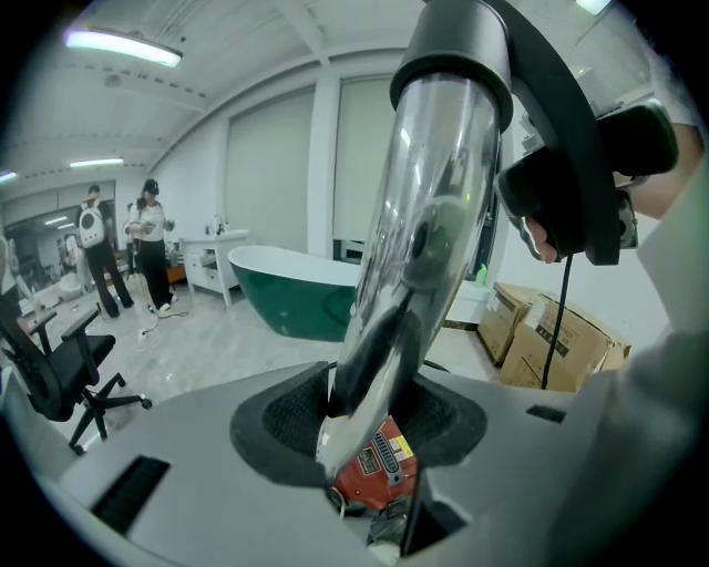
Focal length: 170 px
Distance of the spot at pixel (239,357) from the lens in metres?
0.98 m

Find the depth of the spot at pixel (321,169). Give it in metres.
1.37 m

hey which is further back, the spot at pixel (246,327) or the spot at pixel (280,310)
the spot at pixel (246,327)

I want to know how far the spot at pixel (238,249) is from the camera. Give it in metres.
1.26 m

